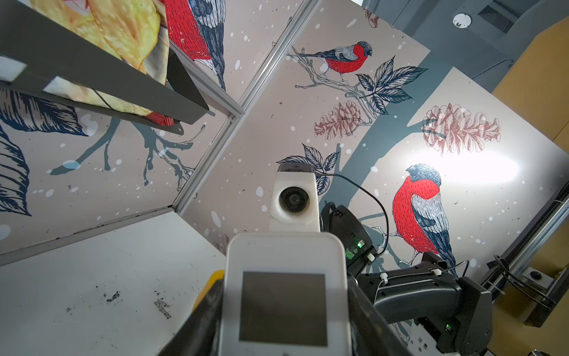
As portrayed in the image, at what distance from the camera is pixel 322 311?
0.078 metres

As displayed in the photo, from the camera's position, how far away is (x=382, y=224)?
69.7 cm

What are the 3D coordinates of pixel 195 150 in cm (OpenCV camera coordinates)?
(-30.0, -7.3, 68.4)

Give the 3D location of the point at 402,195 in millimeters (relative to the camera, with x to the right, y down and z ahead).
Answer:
(410, 69, 685)

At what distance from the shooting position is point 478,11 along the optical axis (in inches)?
65.96

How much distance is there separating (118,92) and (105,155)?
1.030ft

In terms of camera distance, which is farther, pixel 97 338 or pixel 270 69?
pixel 270 69

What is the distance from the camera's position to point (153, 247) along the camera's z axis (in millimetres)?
530

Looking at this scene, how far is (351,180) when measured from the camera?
0.702m

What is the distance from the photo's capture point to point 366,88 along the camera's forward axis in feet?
2.243

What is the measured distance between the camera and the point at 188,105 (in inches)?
10.89

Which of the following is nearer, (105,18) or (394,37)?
(105,18)

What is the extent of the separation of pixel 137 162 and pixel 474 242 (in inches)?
41.42

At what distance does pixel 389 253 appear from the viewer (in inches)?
27.57

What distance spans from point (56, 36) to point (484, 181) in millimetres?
973

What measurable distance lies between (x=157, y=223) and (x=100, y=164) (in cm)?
25.0

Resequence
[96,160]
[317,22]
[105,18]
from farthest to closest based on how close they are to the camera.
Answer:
[317,22] → [96,160] → [105,18]
